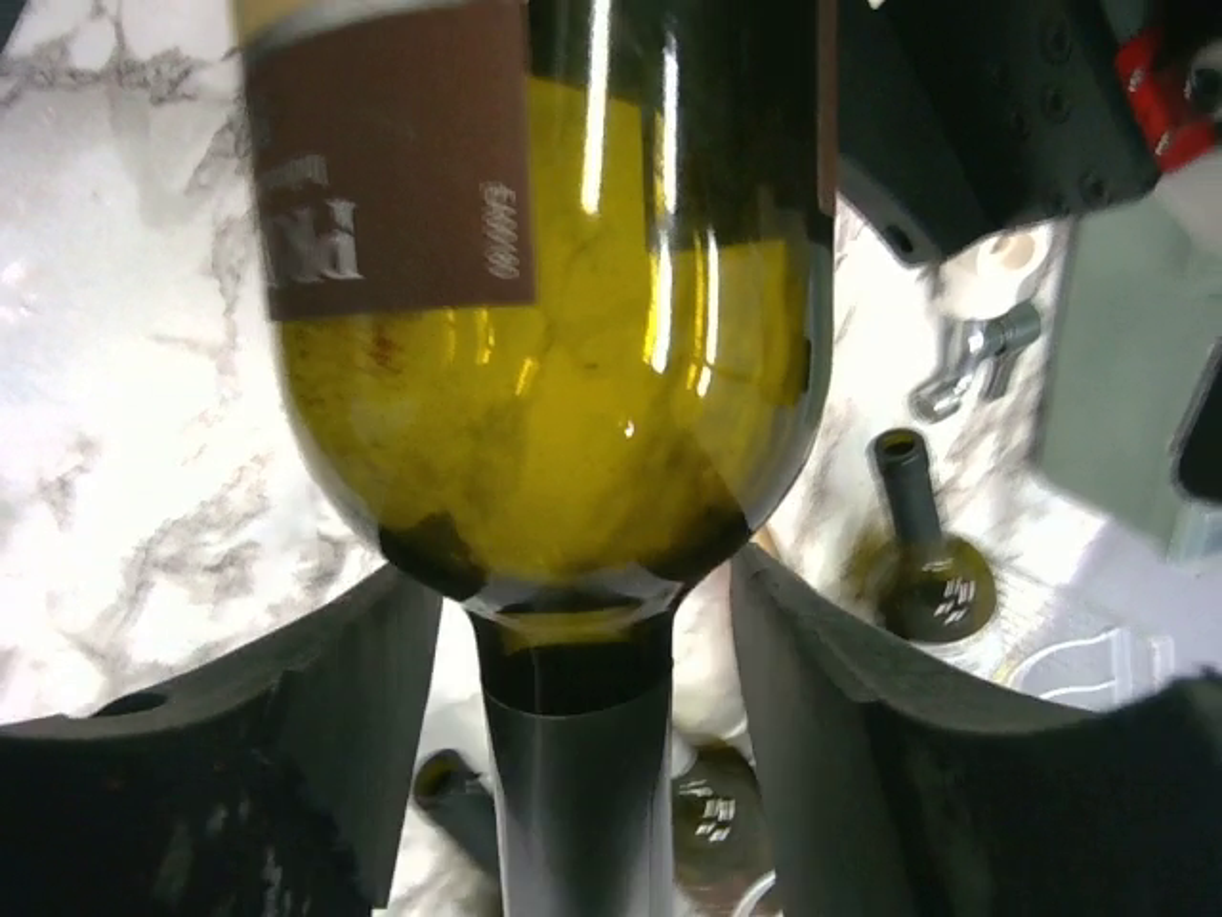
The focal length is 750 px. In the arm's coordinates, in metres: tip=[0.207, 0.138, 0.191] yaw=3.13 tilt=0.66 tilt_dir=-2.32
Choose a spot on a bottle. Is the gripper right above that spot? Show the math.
Bottle: at (930, 587)
Spot straight below the gripper: (392, 360)
Error right in the picture ≈ 0.262 m
Error up in the picture ≈ -0.151 m
Picture right, in the arm's axes = (cos(yaw), sin(yaw)) = (cos(3.13), sin(3.13)) = (-1.000, 0.012)
Picture up, in the arm's axes = (-sin(yaw), cos(yaw)) = (-0.012, -1.000)
Move = error right × picture right + error up × picture up = 0.262 × (-1.000, 0.012) + (-0.151) × (-0.012, -1.000) = (-0.260, 0.154) m
Goal = tip + move = (0.207, 0.138) + (-0.260, 0.154) = (-0.053, 0.292) m
Distance to move = √((-0.260)² + 0.154²) = 0.302 m
Lined up (within 0.02 m)? 0.302 ≥ 0.02, so no
